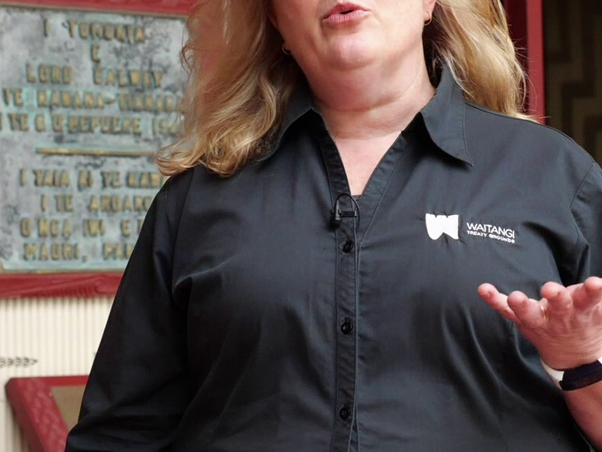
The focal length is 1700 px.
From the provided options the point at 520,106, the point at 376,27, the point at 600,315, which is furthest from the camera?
the point at 520,106

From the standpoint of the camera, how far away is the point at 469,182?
2059 millimetres

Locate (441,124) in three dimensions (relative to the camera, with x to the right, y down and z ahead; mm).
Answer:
(175, -127, 2117)

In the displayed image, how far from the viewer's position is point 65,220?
445 centimetres

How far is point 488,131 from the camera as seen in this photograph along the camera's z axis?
2136 millimetres

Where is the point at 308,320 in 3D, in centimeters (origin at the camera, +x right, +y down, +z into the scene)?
(1, 11, 198)

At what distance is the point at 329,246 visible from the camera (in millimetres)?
2029

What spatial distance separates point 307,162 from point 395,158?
115mm

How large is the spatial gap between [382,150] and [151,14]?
2.53 metres

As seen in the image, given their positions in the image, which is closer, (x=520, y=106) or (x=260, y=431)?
(x=260, y=431)

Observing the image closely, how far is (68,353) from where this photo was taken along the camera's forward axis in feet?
14.6

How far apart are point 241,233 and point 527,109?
2.98m

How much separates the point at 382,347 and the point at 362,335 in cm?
3

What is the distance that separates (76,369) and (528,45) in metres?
1.77

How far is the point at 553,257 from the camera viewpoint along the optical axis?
2035mm

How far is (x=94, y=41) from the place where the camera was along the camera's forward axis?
4.49m

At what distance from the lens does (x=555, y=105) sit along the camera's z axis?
5.37 m

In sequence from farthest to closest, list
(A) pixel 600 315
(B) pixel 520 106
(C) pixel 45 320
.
(C) pixel 45 320, (B) pixel 520 106, (A) pixel 600 315

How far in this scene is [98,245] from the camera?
4.50 metres

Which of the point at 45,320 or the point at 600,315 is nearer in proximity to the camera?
the point at 600,315

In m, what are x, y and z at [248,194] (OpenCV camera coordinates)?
(-0.07, -0.04, 2.12)

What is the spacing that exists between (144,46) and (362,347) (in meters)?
2.72

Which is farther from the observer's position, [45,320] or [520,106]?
[45,320]
